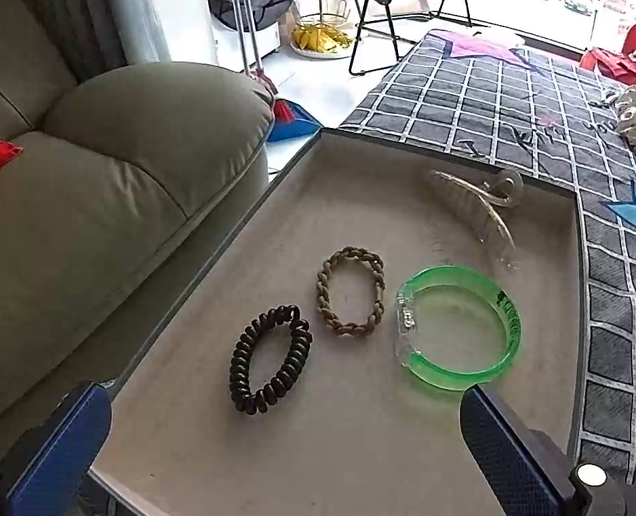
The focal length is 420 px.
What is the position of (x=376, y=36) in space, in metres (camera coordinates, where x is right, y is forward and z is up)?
(0.317, 1.918, 1.127)

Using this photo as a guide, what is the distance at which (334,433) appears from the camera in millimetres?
191

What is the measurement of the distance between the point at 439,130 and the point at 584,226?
6.60 inches

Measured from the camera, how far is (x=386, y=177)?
31.5 cm

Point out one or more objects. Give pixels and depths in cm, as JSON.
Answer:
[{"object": "tray", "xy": [571, 277], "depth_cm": 23.5}]

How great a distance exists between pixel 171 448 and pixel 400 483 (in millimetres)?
113

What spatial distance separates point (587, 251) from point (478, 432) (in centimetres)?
24.5

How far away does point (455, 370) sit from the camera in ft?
0.696

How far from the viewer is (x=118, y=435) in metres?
0.174

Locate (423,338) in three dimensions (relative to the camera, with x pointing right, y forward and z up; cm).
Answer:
(5.9, 22.6, -4.5)

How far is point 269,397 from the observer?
0.634 ft

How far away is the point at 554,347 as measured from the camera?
0.218m

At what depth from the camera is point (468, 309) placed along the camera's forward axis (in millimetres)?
238

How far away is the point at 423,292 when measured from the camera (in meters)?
0.247

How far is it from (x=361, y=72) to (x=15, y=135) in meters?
1.440

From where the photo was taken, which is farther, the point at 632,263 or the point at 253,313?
the point at 632,263

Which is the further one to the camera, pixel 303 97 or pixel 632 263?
pixel 303 97

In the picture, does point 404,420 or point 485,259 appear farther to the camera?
point 485,259
